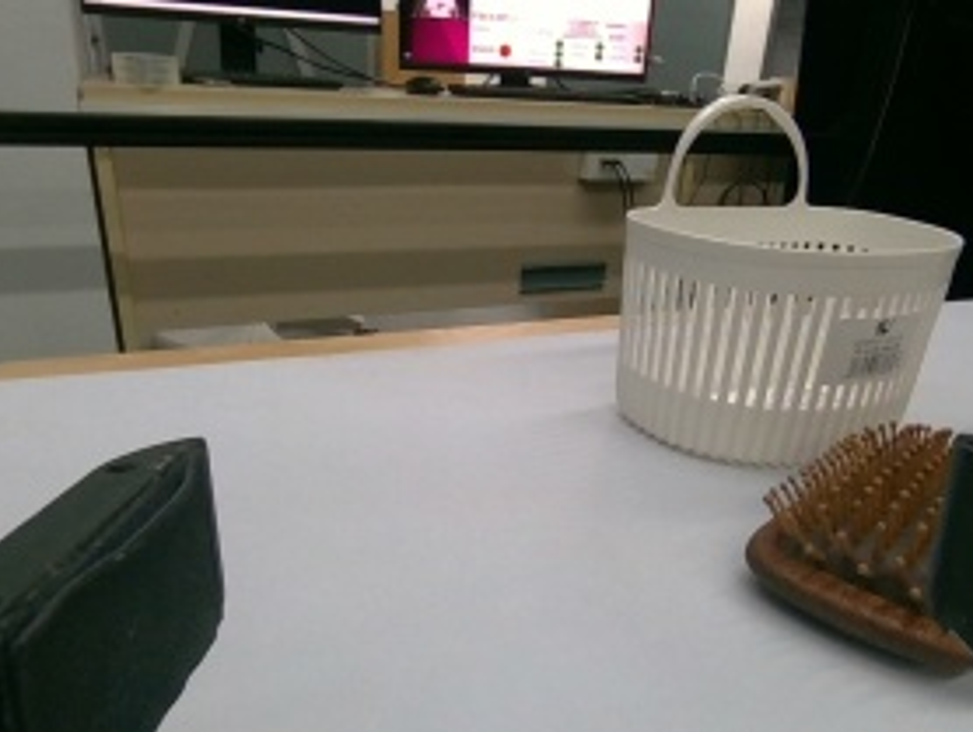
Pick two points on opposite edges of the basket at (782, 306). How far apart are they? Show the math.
Real span ≈ 14.1 cm
Edge pixels: (627, 241), (925, 344)
Span in pixels = √((925 − 627)² + (344 − 241)²) = 315 px
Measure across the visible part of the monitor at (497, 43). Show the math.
Real span ≈ 60.4 cm
Edge pixels: (400, 43), (649, 43)
Span in pixels = 649 − 400 = 249 px
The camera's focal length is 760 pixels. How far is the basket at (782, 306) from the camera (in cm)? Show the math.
Depth = focal length × real span / span in pixels = 760 × 14.1 / 315 = 34.0 cm
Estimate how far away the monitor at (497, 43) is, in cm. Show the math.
Depth = focal length × real span / span in pixels = 760 × 60.4 / 249 = 184.4 cm
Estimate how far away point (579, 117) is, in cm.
153.3
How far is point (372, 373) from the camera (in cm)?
44.1
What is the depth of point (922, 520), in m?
0.247
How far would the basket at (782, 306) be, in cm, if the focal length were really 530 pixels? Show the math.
Depth = focal length × real span / span in pixels = 530 × 14.1 / 315 = 23.7 cm
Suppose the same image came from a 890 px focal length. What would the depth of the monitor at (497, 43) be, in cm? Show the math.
Depth = focal length × real span / span in pixels = 890 × 60.4 / 249 = 215.9 cm
